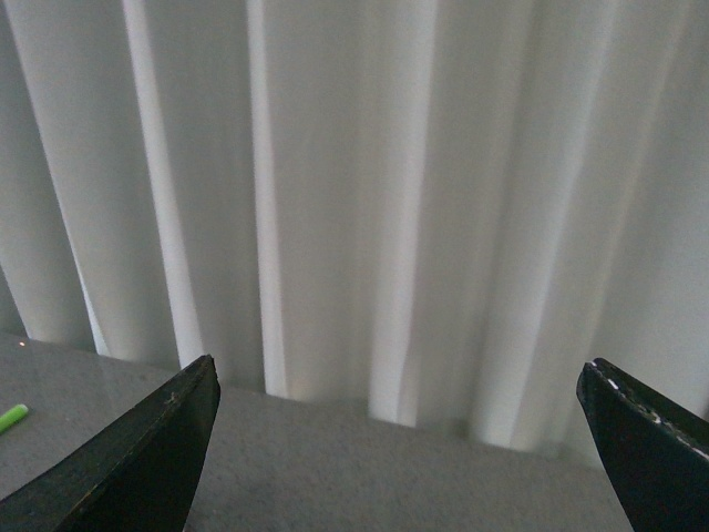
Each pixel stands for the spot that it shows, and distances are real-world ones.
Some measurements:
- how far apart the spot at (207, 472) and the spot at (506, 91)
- 528 mm
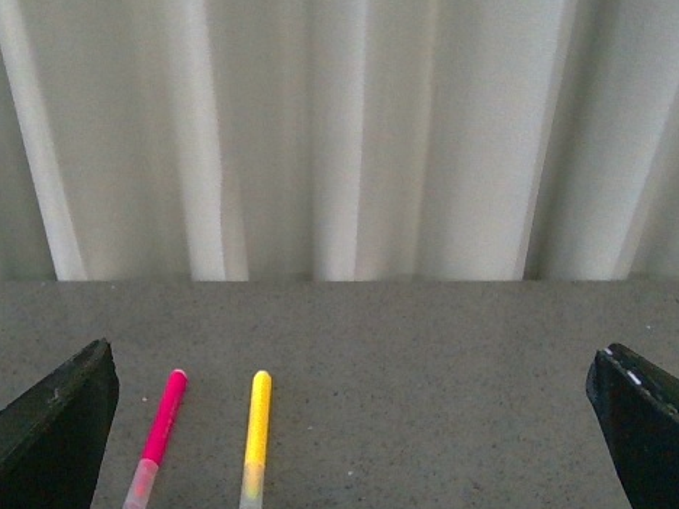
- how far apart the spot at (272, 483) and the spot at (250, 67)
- 373 mm
